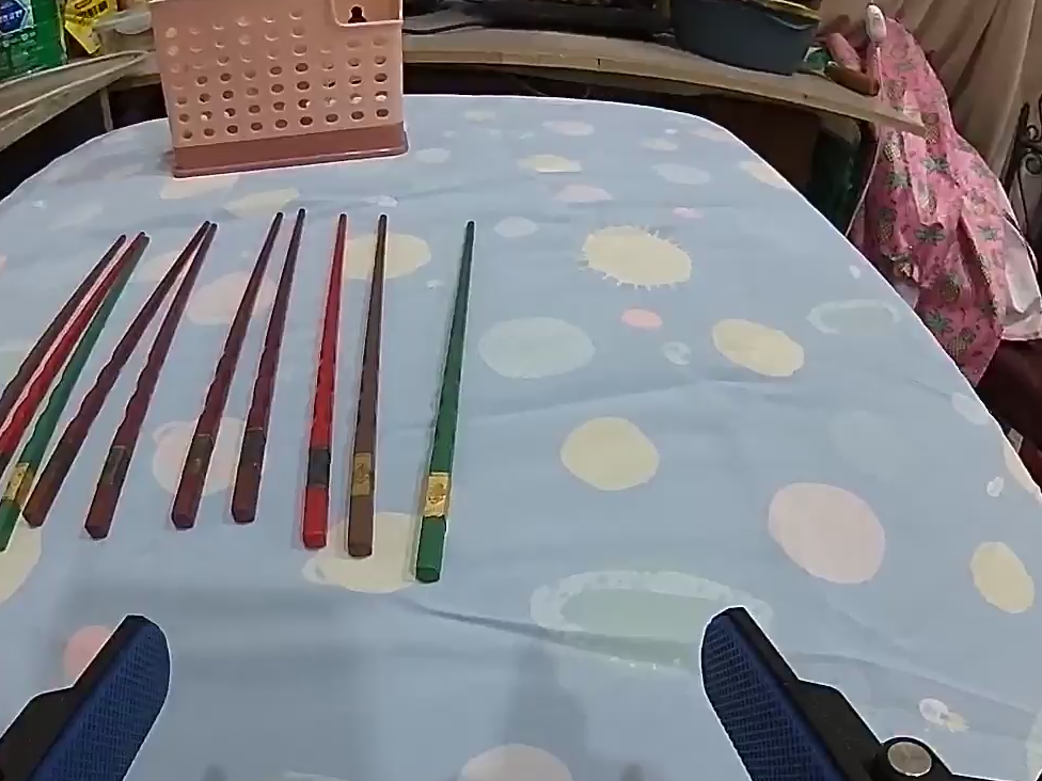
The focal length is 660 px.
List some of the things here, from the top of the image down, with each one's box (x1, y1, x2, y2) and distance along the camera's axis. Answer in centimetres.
brown chopstick: [232, 209, 305, 524]; 21.4 cm
brown chopstick: [171, 212, 283, 529]; 21.2 cm
red chopstick: [302, 213, 347, 549]; 22.5 cm
brown chopstick: [347, 213, 388, 558]; 21.2 cm
green chopstick: [414, 221, 475, 583]; 19.7 cm
brown chopstick: [23, 222, 212, 527]; 22.1 cm
brown chopstick: [84, 226, 217, 539]; 21.6 cm

